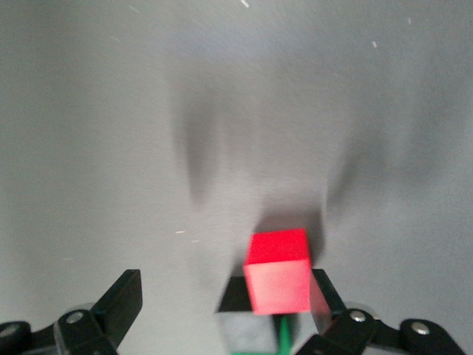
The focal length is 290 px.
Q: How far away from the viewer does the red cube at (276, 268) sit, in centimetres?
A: 15.6 cm
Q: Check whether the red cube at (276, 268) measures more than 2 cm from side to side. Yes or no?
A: Yes
